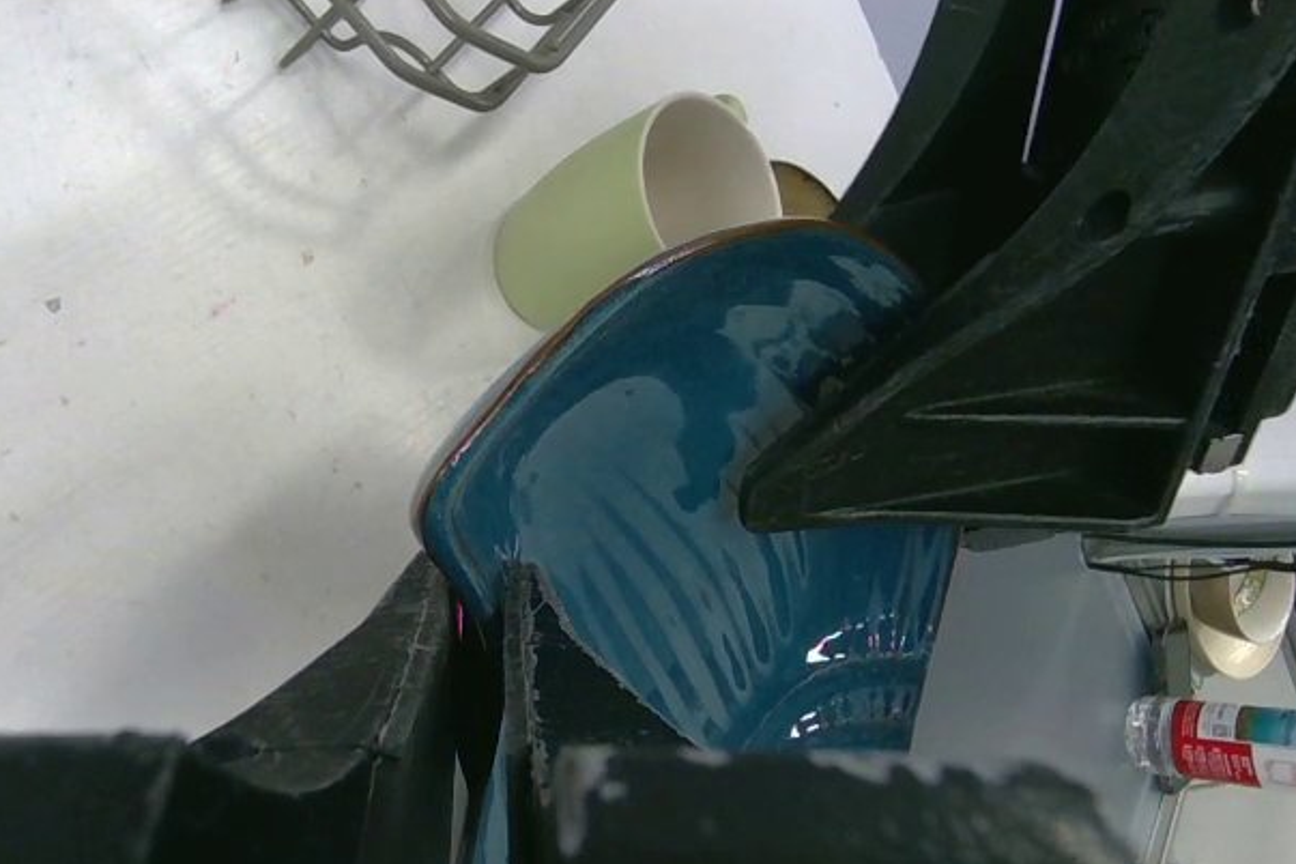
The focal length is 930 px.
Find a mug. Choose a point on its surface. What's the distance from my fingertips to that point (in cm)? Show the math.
Where the fingertips would meet: pixel (485, 579), depth ≈ 14.9 cm
Mug: pixel (611, 205), depth ≈ 33.7 cm
Forward = object depth − fingertip depth = 33.7 − 14.9 = 18.8 cm
Right of the fingertips ≈ 3.9 cm
Down from the fingertips ≈ -11.4 cm
Distance = √(forward² + right² + down²) = √(18.8² + 3.9² + (-11.4)²) = 22.3 cm
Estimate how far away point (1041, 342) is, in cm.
16.6
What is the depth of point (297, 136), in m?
0.36
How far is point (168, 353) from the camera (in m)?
0.32
